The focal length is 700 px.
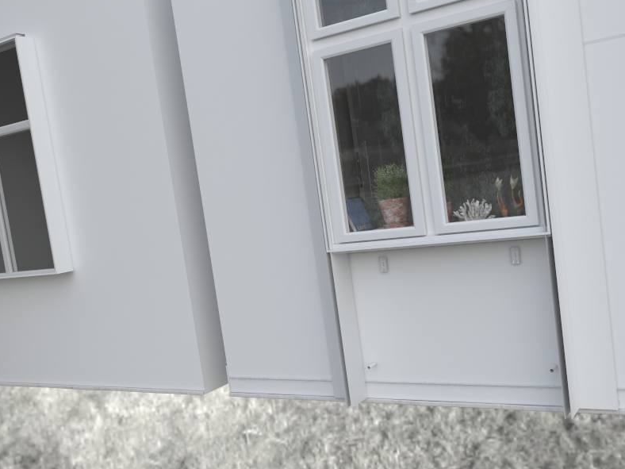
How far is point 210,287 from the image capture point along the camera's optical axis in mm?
4361

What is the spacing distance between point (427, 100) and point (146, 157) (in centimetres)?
189

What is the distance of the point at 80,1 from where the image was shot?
438 cm

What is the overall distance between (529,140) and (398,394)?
1.43 m

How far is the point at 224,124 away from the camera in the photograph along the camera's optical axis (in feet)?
12.8

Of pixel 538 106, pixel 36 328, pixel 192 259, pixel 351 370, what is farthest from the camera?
pixel 36 328

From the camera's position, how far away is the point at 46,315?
4.95 metres

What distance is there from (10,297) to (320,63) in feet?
10.2

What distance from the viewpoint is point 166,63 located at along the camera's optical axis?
4.22m

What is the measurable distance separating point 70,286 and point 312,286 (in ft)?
6.37

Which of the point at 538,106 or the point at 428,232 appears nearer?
the point at 538,106

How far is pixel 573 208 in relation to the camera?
293 centimetres

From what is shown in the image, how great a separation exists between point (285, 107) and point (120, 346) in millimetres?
1986

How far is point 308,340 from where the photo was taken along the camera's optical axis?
3785 millimetres

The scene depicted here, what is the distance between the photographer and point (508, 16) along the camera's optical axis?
2875mm

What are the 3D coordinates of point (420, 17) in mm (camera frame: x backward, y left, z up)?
(-3103, -476, 953)

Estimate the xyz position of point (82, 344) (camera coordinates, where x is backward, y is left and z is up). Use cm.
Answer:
(-478, 155, -74)

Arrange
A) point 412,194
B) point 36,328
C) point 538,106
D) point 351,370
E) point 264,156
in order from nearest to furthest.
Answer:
point 538,106 < point 412,194 < point 351,370 < point 264,156 < point 36,328

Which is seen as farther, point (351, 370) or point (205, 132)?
point (205, 132)

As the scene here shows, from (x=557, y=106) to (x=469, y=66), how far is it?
411 millimetres

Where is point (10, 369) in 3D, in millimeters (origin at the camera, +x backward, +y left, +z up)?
(-5261, 2230, -999)

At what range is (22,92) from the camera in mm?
6650

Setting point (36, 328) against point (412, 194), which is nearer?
point (412, 194)
